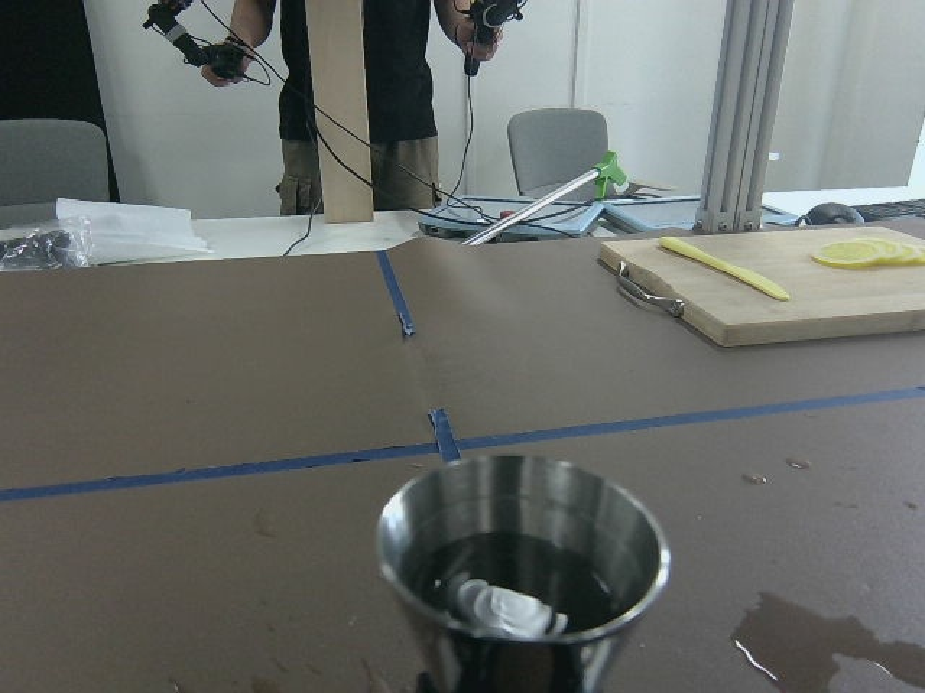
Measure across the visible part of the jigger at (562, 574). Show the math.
Actual size: about 8.1 cm
Edges: (383, 574), (667, 574)
Apparent size = 667 - 383 = 284 px
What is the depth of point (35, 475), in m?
0.33
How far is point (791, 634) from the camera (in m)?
0.24
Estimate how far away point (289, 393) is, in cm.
41.4
